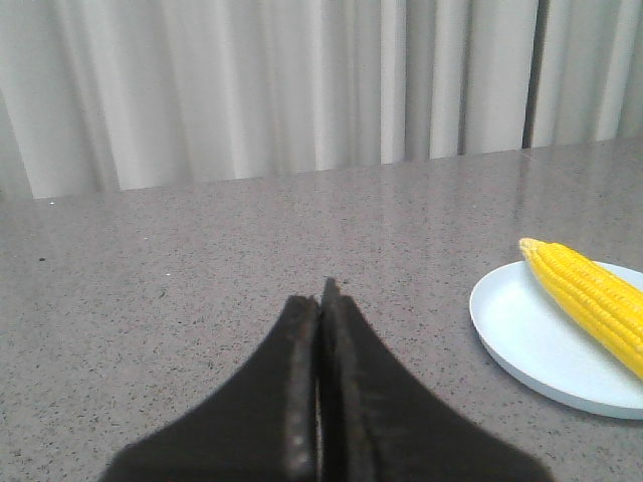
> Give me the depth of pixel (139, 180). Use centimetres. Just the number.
76.5
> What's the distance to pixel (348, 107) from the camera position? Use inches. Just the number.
31.0
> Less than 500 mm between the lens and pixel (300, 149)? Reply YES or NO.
NO.
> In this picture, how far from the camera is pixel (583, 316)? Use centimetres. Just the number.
38.0
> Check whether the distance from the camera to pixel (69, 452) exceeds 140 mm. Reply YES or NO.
YES.
